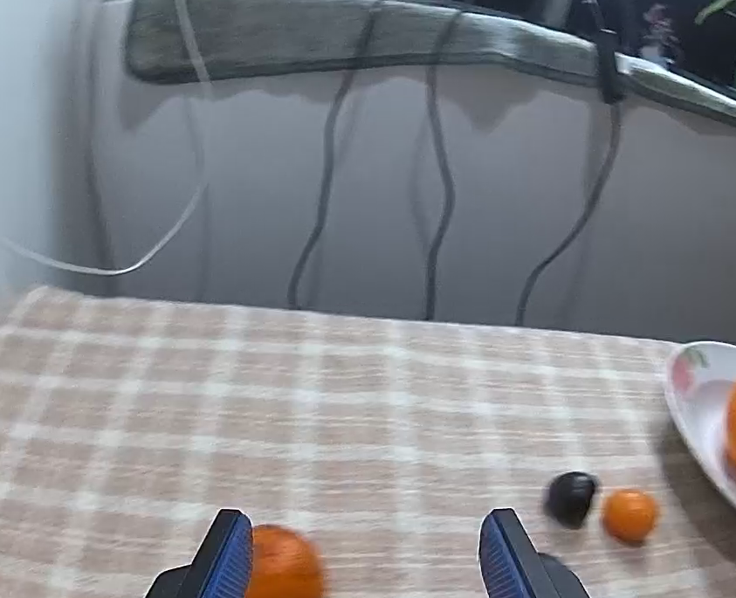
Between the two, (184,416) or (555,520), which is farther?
(184,416)

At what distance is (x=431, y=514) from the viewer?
0.223m

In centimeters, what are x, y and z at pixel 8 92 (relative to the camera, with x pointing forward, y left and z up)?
(29.1, 24.3, 15.3)

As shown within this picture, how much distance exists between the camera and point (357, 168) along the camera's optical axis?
1.568 feet

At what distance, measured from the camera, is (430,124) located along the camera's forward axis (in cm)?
45.8

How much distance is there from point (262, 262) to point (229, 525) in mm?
433

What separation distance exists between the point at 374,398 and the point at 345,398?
0.015 m

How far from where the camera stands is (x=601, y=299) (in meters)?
0.566

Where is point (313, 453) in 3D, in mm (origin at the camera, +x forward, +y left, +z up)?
(245, 26, -72)

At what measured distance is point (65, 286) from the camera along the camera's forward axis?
0.421 meters

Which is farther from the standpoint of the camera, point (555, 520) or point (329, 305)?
point (329, 305)

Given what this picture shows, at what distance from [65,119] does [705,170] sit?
614 mm

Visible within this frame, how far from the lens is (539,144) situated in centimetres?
47.0

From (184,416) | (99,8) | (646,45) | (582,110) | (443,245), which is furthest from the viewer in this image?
(646,45)

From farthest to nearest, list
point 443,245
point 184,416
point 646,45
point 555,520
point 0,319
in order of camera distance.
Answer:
1. point 646,45
2. point 443,245
3. point 0,319
4. point 184,416
5. point 555,520

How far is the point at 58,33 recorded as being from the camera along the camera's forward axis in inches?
13.47

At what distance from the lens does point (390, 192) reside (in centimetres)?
49.2

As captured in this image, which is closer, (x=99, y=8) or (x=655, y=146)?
(x=99, y=8)

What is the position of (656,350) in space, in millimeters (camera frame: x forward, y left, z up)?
(364, -218, -32)

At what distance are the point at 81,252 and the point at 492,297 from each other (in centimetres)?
41.7

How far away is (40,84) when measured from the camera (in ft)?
1.099

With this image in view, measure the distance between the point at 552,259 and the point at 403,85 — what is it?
23.6 centimetres

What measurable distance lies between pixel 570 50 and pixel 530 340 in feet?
0.879
